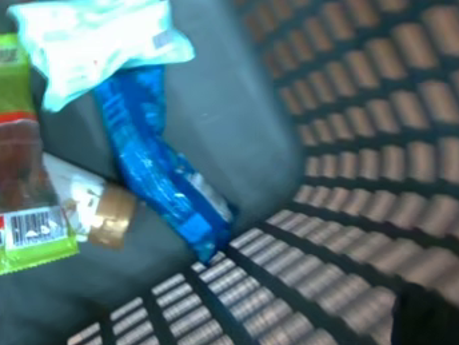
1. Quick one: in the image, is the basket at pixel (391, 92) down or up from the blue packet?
up
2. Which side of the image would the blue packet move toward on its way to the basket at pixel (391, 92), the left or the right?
right
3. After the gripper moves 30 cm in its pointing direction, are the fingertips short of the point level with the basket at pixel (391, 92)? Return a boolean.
false
